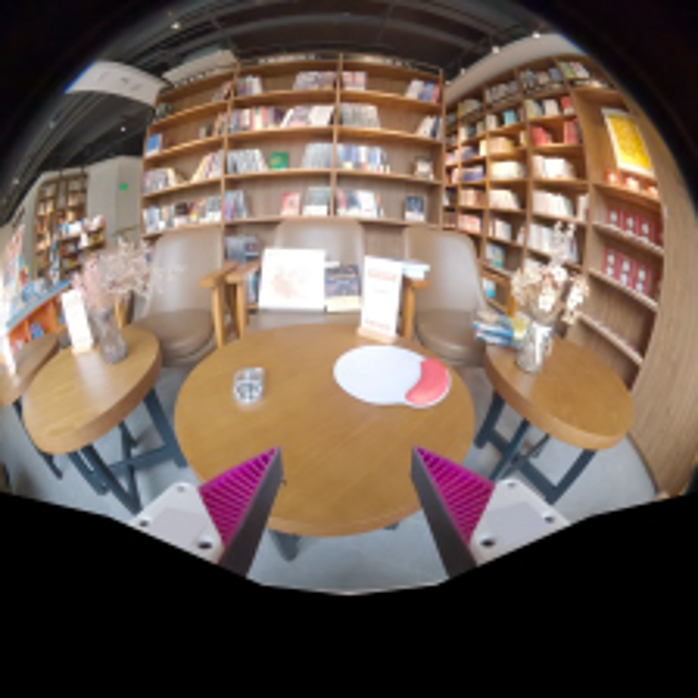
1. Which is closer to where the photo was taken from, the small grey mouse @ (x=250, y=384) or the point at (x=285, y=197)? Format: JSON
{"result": "small grey mouse @ (x=250, y=384)"}
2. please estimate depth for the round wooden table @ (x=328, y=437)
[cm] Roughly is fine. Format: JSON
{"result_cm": 42}
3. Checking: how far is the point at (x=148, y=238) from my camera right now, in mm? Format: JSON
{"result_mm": 1862}
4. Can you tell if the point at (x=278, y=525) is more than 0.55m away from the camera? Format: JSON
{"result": false}
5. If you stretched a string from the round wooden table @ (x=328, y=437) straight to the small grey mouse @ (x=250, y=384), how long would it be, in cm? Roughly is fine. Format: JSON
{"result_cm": 19}
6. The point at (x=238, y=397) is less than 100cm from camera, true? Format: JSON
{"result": true}
